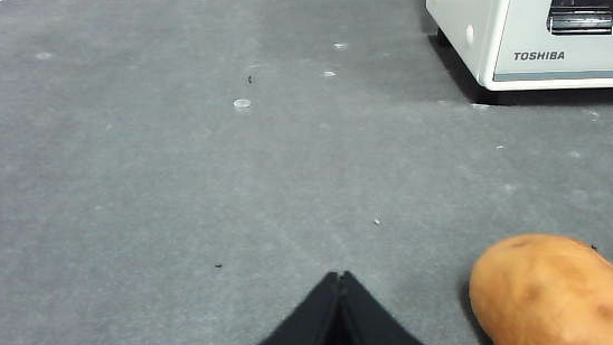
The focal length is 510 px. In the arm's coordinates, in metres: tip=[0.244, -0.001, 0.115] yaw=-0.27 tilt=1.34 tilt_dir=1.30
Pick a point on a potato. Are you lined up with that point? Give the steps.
Potato: at (565, 317)
Where the gripper would land if it went straight down: below the image
Offset right in the image ≈ 0.084 m
Offset up in the image ≈ 0.045 m
Image right, in the arm's axes = (cos(yaw), sin(yaw)) = (cos(-0.27), sin(-0.27)) = (0.964, -0.267)
Image up, in the arm's axes = (-sin(yaw), cos(yaw)) = (0.267, 0.964)
Move = offset right * image right + offset up * image up = 0.084 * (0.964, -0.267) + 0.045 * (0.267, 0.964) = (0.093, 0.021) m
New position = tip + move = (0.244, -0.001) + (0.093, 0.021) = (0.337, 0.020) m
Distance to move = sqrt(0.093^2 + 0.021^2) = 0.095 m
Lined up (within 0.02 m)? 0.095 >= 0.02, so no
